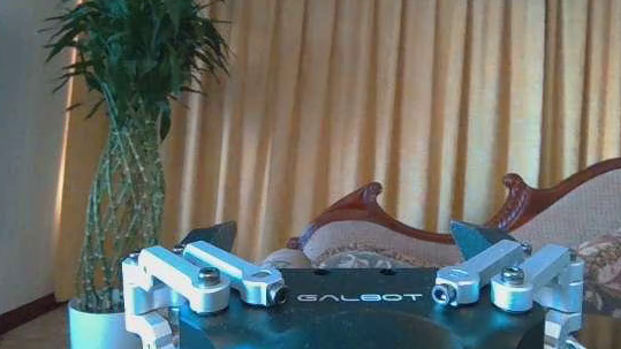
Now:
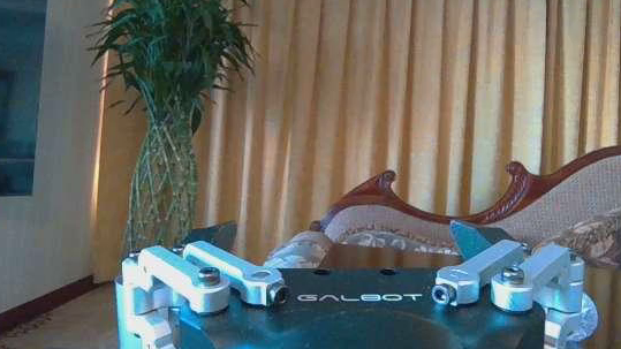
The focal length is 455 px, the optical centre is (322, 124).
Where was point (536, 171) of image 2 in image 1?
[535, 184]
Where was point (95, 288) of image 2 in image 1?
[52, 309]
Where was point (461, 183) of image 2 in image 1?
[453, 196]
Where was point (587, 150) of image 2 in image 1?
[588, 162]
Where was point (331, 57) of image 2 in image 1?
[315, 58]
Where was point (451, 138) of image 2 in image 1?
[442, 147]
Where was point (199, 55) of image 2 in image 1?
[167, 54]
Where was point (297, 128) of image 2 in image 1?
[278, 135]
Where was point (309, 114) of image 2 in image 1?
[290, 120]
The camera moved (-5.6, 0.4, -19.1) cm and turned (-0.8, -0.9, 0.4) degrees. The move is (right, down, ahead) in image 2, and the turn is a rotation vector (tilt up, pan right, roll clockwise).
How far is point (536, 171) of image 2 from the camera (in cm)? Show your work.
Same point in image 1: (535, 184)
Lens distortion: small
Corrected for the turn = (535, 184) rotated by (0.8, 0.9, -0.4) degrees = (544, 176)
Disparity in x = 544 − 536 = 8 px, too small to triangulate
Depth ≈ 241.2 cm
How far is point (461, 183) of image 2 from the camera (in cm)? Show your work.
Same point in image 1: (453, 196)
Lens distortion: small
Corrected for the turn = (453, 196) rotated by (0.8, 0.9, -0.4) degrees = (461, 189)
Disparity in y = 189 − 183 = 6 px, too small to triangulate
Depth ≈ 254.9 cm
